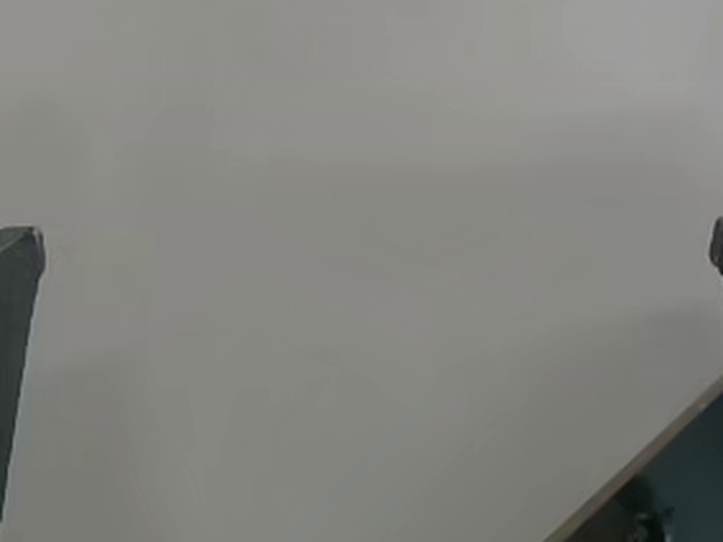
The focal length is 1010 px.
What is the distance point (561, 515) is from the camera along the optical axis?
11.1 cm

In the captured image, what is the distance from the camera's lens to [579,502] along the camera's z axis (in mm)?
110

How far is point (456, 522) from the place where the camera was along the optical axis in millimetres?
111

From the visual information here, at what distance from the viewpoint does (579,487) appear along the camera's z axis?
11.0cm

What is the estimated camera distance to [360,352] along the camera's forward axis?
0.115 metres

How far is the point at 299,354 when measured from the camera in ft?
0.381
